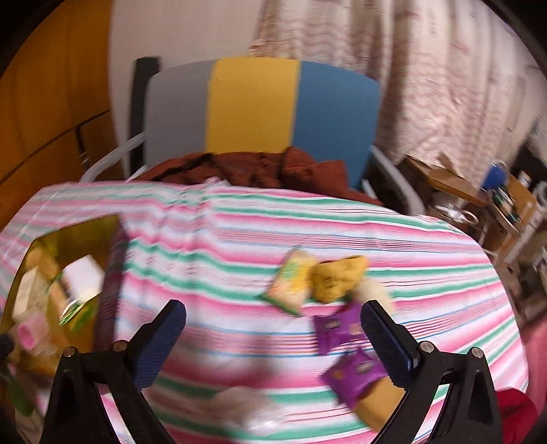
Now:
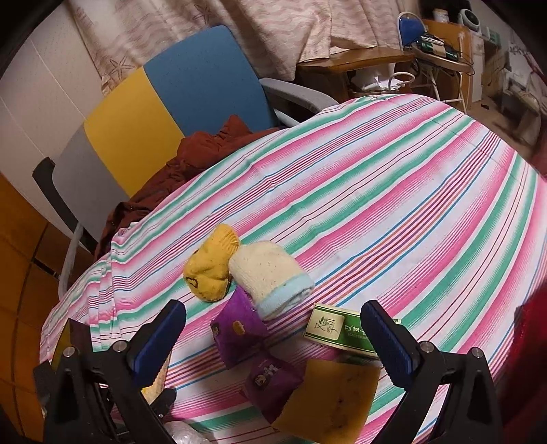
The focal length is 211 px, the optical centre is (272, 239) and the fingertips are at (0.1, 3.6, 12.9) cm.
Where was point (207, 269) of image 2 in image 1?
[347, 281]
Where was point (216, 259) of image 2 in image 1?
[354, 277]
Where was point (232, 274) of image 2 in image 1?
[359, 293]
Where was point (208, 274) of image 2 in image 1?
[344, 284]
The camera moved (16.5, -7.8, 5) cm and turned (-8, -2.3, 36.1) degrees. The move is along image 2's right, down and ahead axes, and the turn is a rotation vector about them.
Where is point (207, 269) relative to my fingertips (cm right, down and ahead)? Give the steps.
Match in image 1: (347, 281)
Lens distortion: small
Corrected for the turn = (347, 281) rotated by (8, 2.3, -36.1) degrees = (358, 198)
Disparity in x = 358 − 207 = 151 px
Pixels from centre = 358 − 272 = 86 px
Depth = (focal length × move right − pixels from centre × move ahead) ÷ disparity = (211 × 16.5 − 86 × 5) ÷ 151 = (3481.5 − 430) ÷ 151 = 3051.5 ÷ 151 = 20.2 cm
Right of the camera ≈ -6.5 cm
Down from the camera ≈ 3.0 cm
Offset = (right, down, depth) − fingertips = (-6.5, 3.0, 20.2) − (0.1, 3.6, 12.9) = (-6.6, -0.6, 7.3) cm
Is that point where the fingertips would close? no
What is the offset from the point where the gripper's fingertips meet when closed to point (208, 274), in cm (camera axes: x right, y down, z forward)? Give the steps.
Match in image 1: (344, 284)
Lens distortion: small
Corrected for the turn = (344, 284) rotated by (8, 2.3, -36.1) degrees = (357, 202)
Disparity in x = 357 − 208 = 149 px
Pixels from centre = 357 − 272 = 85 px
Depth = (focal length × move right − pixels from centre × move ahead) ÷ disparity = (211 × 16.5 − 85 × 5) ÷ 149 = (3481.5 − 425) ÷ 149 = 3056.5 ÷ 149 = 20.5 cm
Right of the camera ≈ -6.4 cm
Down from the camera ≈ 3.6 cm
Offset = (right, down, depth) − fingertips = (-6.4, 3.6, 20.5) − (0.1, 3.6, 12.9) = (-6.5, 0.0, 7.6) cm
Is that point where the fingertips would close? no
